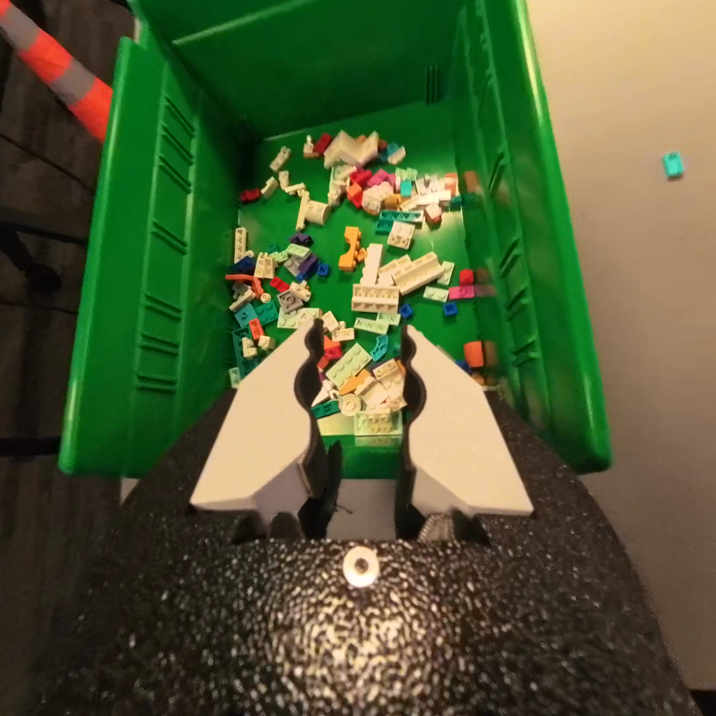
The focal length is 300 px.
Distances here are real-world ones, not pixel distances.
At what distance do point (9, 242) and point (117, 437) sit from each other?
1571 mm

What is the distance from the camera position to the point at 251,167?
0.268 metres

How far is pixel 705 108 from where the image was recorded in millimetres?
198

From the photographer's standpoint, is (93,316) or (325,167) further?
(325,167)

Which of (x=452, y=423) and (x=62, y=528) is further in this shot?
(x=62, y=528)

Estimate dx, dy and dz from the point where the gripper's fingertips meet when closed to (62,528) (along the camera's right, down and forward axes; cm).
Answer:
(-111.3, 65.9, 97.9)

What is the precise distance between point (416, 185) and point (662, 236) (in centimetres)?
16.2

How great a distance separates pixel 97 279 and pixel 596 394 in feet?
0.714

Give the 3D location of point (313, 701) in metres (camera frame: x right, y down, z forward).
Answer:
(-0.006, 0.043, 0.037)

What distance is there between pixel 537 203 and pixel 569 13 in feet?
0.832

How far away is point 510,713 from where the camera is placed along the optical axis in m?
0.037

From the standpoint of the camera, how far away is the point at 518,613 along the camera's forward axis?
45 mm

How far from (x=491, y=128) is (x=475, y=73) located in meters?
0.050

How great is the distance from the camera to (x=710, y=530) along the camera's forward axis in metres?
0.158

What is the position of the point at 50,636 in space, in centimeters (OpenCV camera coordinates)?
(-108.3, 98.2, 106.0)

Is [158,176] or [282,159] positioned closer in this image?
[158,176]

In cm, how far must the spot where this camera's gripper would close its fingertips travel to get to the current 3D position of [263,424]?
8.3

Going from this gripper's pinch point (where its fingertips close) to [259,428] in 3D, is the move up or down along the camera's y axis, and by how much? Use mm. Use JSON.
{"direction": "down", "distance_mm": 34}

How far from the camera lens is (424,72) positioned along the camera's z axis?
8.77 inches

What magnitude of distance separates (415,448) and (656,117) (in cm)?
29.4

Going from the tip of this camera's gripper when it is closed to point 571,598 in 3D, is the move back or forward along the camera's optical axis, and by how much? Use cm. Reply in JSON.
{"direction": "back", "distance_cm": 10.3}

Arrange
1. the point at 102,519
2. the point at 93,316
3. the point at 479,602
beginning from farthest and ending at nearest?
1. the point at 102,519
2. the point at 93,316
3. the point at 479,602

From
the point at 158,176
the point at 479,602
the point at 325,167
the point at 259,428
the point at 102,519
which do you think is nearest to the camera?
the point at 479,602

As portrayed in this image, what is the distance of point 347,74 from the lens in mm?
224

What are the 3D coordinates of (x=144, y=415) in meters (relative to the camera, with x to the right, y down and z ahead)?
(-0.117, 0.031, 0.165)

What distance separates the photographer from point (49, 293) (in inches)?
53.30

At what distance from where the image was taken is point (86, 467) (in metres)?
0.137
